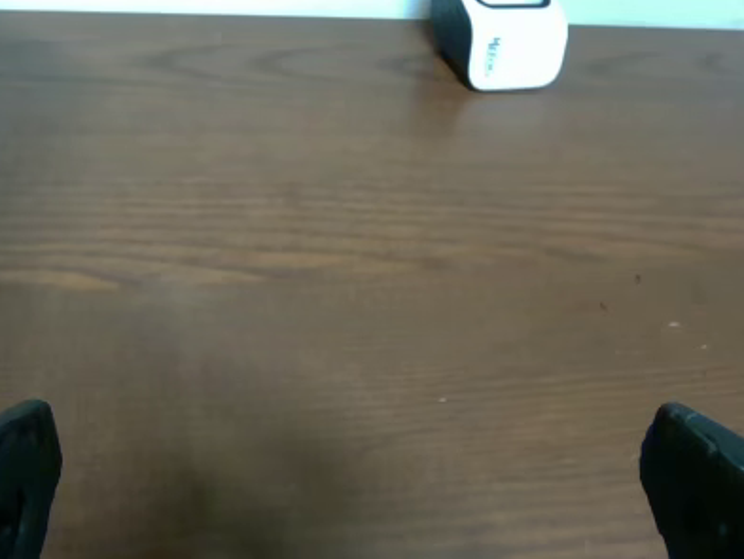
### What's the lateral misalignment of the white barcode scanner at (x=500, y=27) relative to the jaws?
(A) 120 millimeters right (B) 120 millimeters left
A

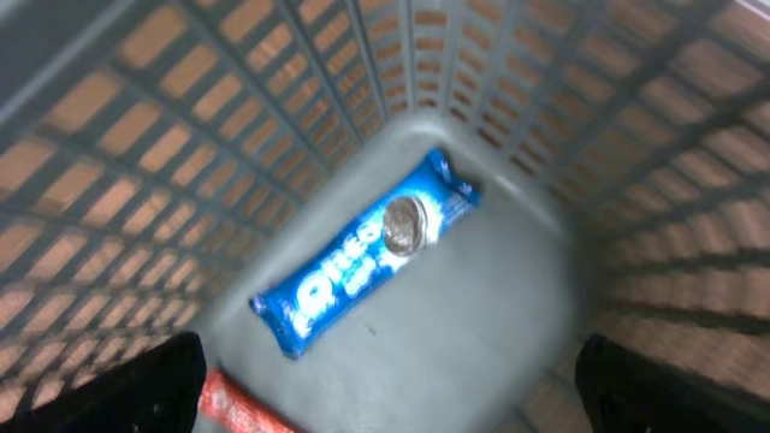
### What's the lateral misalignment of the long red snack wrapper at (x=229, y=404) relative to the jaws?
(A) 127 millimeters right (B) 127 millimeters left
B

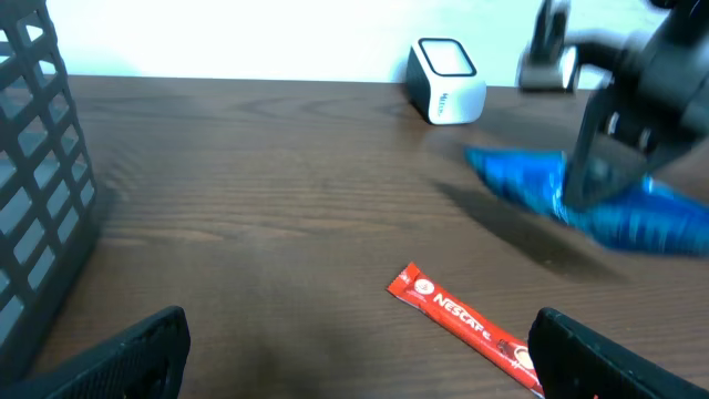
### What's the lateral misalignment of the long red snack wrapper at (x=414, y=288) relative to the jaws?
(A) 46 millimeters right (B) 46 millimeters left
A

